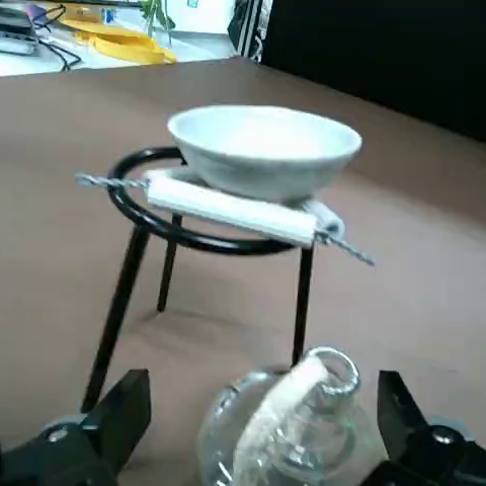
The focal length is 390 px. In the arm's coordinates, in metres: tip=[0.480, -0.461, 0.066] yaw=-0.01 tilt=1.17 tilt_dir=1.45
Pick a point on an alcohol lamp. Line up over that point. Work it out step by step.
Alcohol lamp: pixel (292, 436)
Spot straight below the gripper: (266, 375)
Gap right in the picture: about 0.009 m
Gap up in the picture: about -0.028 m
Picture right, in the arm's axes = (cos(yaw), sin(yaw)) = (cos(-0.01), sin(-0.01)) = (1.000, -0.010)
Picture up, in the arm's axes = (-sin(yaw), cos(yaw)) = (0.010, 1.000)
Move = gap right * picture right + gap up * picture up = 0.009 * (1.000, -0.010) + (-0.028) * (0.010, 1.000) = (0.009, -0.028) m
Target = tip + move = (0.480, -0.461) + (0.009, -0.028) = (0.489, -0.489) m
Distance to move = sqrt(0.009^2 + (-0.028)^2) = 0.029 m
Lined up before moving (within 0.02 m)? 0.029 >= 0.02, so no
